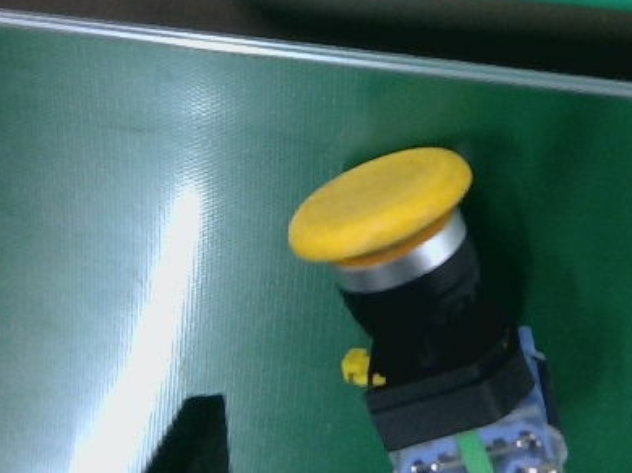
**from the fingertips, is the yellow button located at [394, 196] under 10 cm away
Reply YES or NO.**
YES

